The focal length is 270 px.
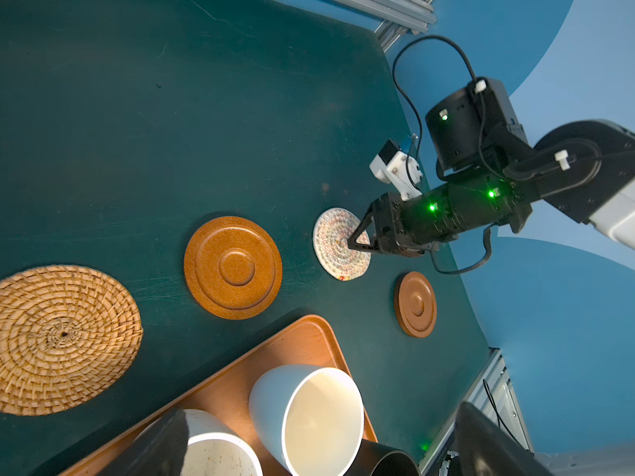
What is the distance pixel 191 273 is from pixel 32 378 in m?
0.13

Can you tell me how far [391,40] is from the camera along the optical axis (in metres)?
0.59

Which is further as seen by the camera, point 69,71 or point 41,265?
point 69,71

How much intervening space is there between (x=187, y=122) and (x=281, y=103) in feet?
0.46

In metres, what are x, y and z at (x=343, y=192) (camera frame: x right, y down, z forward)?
(0.042, -0.064, 0.429)

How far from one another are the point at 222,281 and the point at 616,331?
656 millimetres

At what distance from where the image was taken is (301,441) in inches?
9.67

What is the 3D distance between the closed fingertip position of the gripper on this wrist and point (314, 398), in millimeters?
193

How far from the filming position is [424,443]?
15.94 inches

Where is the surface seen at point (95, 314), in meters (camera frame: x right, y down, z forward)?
(-0.186, 0.061, 0.222)

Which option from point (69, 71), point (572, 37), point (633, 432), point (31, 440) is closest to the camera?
point (31, 440)

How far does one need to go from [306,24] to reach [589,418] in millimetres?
874

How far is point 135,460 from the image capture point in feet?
0.21

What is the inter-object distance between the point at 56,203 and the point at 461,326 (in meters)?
0.64

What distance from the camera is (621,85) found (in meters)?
0.39

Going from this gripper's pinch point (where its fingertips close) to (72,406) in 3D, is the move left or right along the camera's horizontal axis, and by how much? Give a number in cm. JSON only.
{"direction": "left", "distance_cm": 19.1}

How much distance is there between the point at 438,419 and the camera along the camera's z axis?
43.8 cm

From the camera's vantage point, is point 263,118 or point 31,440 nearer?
point 31,440

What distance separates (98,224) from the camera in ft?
0.79

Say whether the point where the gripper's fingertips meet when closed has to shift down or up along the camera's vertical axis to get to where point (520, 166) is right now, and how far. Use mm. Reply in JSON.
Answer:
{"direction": "up", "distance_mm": 115}

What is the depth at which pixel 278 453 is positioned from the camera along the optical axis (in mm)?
191

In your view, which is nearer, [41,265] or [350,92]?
[41,265]

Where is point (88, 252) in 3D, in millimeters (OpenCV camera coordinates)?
(-198, 12, 233)

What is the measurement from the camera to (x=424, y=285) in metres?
0.48

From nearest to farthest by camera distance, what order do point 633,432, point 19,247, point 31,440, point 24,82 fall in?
1. point 31,440
2. point 19,247
3. point 24,82
4. point 633,432

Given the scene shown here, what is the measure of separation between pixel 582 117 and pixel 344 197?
38.9 centimetres

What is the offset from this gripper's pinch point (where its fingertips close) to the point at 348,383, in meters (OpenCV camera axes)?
(0.027, 0.062, 0.136)
